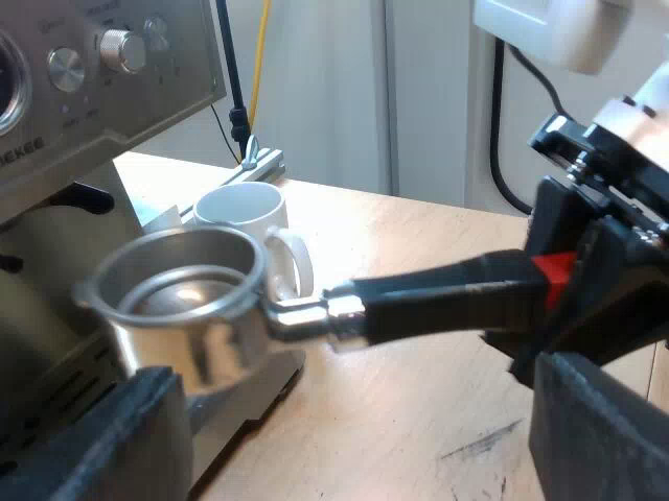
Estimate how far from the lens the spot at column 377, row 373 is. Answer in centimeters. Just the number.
50.0

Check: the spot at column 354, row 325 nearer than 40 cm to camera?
Yep.

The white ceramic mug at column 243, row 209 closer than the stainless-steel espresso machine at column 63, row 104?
Nope.

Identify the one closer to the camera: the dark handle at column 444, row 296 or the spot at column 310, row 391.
dark handle at column 444, row 296

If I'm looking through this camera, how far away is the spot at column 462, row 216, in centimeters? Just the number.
69.6

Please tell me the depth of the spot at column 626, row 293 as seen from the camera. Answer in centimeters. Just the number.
21.8

